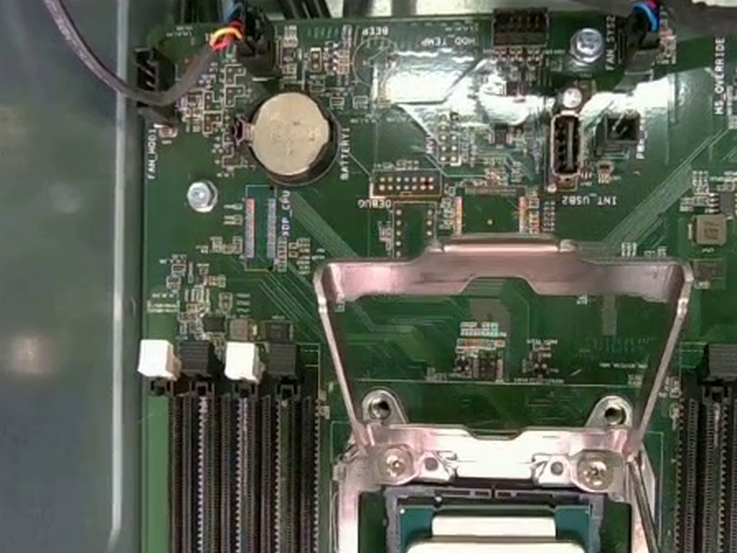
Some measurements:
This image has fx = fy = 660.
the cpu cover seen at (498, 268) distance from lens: 153 millimeters
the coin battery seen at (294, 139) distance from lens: 162 millimeters
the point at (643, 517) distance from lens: 144 millimeters
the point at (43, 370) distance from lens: 139 millimeters
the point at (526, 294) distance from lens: 155 millimeters
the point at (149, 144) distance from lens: 175 millimeters
